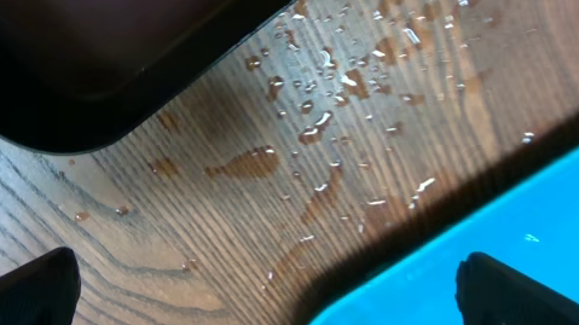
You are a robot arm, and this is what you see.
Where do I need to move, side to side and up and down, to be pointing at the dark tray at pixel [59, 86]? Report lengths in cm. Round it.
7 to the left; 3 up
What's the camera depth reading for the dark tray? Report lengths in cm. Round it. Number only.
14
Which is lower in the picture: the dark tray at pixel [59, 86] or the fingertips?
the fingertips
